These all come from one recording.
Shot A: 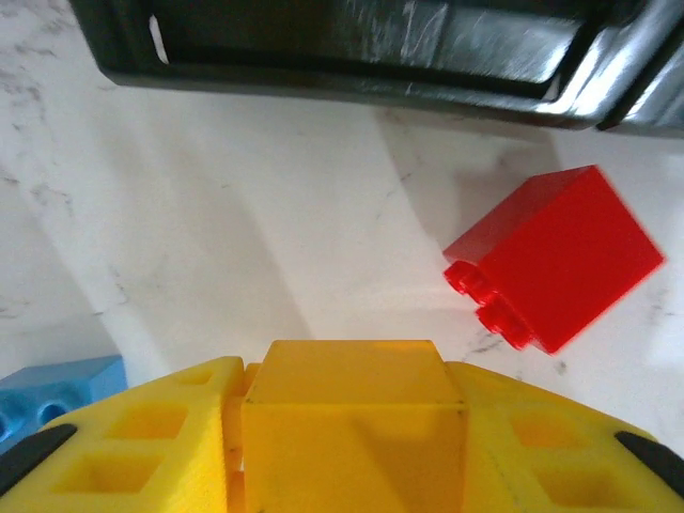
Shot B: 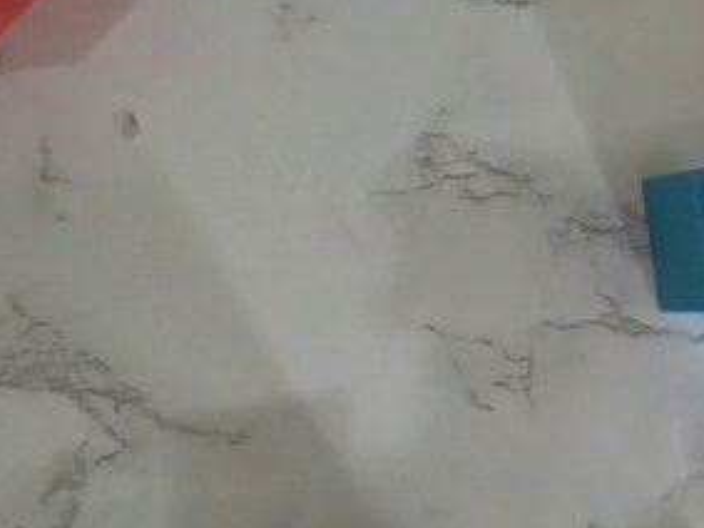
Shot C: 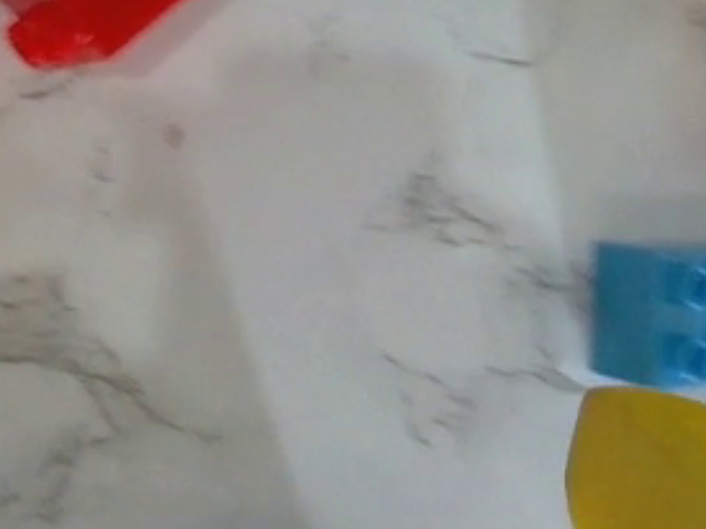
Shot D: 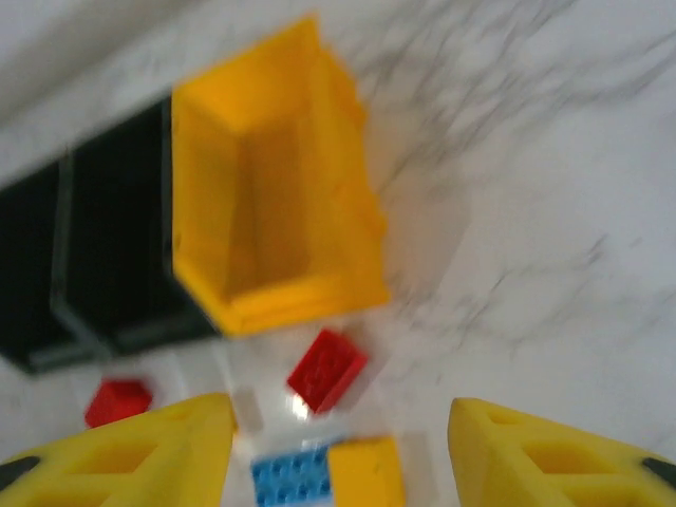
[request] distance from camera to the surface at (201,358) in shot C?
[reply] 19.9 centimetres.
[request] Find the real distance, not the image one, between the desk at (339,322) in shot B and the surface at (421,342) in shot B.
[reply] Estimated: 1.8 centimetres.
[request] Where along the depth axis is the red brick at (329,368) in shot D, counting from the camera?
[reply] Depth: 26.3 centimetres.
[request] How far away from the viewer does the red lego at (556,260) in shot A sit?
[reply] I'd estimate 10.3 centimetres.
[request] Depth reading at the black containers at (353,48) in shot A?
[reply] It's 9.1 centimetres away.
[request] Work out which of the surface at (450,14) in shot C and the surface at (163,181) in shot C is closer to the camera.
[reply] The surface at (163,181) in shot C, I think.
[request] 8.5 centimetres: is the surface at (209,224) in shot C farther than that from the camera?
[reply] Yes.
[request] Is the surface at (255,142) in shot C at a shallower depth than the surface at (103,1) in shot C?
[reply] No.
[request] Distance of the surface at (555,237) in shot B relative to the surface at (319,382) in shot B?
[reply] They're about 6.1 centimetres apart.
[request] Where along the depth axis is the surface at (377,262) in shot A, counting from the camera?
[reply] Its depth is about 13.3 centimetres.
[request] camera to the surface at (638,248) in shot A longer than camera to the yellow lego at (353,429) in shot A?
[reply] Yes.
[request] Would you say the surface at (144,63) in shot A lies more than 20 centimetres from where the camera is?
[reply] No.
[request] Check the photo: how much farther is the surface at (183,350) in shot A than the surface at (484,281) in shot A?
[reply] By about 2.7 centimetres.
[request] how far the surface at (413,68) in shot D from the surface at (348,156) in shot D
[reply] Looks like 11.0 centimetres.
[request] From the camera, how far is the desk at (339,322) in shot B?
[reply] It's roughly 19.3 centimetres from the lens.
